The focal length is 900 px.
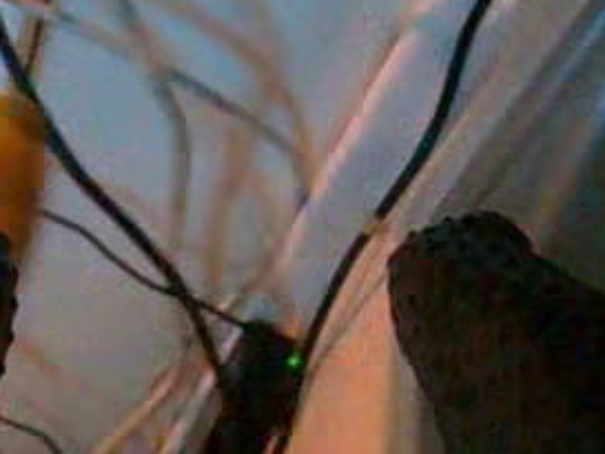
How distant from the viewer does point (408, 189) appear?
1.353 feet

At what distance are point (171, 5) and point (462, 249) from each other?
0.32m

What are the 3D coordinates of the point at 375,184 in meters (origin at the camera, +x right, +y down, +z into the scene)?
(0.032, -0.020, 0.424)

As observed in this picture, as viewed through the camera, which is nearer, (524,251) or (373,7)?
(524,251)

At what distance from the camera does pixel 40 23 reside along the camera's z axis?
15.74 inches

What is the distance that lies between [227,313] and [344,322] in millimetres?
91

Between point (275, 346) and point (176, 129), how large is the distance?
0.13 metres

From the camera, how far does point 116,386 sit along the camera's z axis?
57.5 cm

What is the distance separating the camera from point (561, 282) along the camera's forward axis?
9.0cm

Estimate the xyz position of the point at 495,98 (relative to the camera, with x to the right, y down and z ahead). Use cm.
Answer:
(7.1, -5.0, 35.3)

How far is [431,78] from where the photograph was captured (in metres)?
0.39

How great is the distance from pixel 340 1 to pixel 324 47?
0.079ft

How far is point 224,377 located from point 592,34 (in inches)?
10.50

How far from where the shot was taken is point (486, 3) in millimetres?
357

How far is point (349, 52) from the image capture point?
39.7 cm

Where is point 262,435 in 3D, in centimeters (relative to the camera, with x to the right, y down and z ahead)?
(-2.4, 11.2, 48.9)

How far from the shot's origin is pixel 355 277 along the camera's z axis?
0.44m

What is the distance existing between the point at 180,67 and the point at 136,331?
7.49 inches

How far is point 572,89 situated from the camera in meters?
0.30
